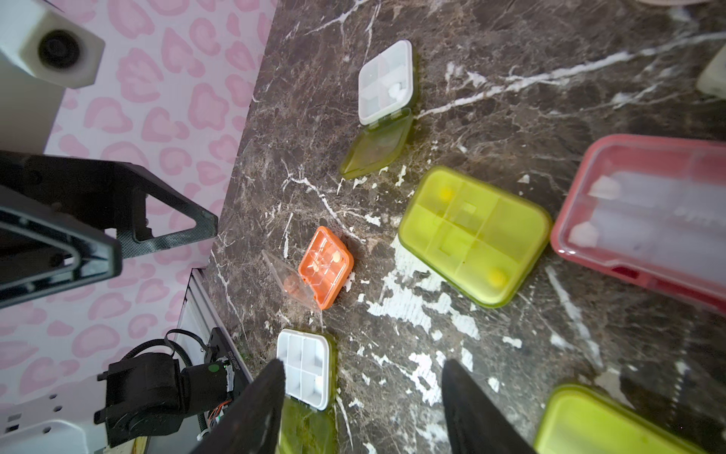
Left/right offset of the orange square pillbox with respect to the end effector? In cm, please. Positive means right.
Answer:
-2.5
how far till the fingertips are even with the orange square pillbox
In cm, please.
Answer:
15.2
